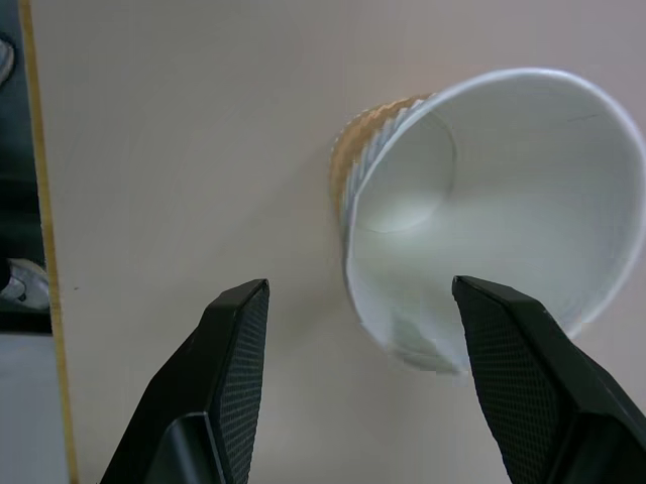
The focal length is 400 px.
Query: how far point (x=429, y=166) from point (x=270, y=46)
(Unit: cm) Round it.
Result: approx 8 cm
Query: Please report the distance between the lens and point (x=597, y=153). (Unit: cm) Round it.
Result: Roughly 9 cm.
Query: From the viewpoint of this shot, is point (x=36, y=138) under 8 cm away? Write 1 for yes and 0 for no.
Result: 0
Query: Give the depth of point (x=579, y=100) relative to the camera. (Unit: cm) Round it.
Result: Point (x=579, y=100) sits about 9 cm away.
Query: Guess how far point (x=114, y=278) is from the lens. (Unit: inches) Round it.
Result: Somewhere near 7 in.
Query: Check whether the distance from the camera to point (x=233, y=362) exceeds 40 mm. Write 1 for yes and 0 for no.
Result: 1
